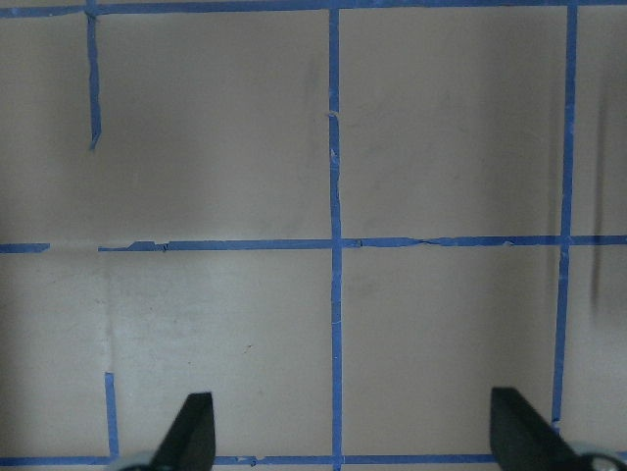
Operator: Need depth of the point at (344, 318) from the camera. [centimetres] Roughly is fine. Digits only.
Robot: 48
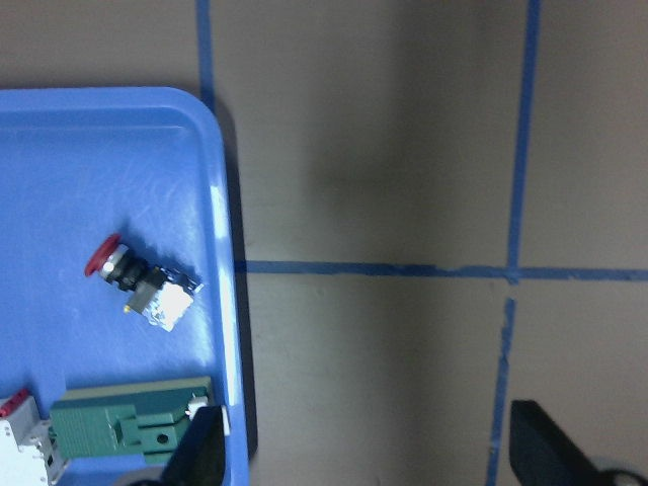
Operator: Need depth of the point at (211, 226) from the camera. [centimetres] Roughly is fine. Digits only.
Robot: 34
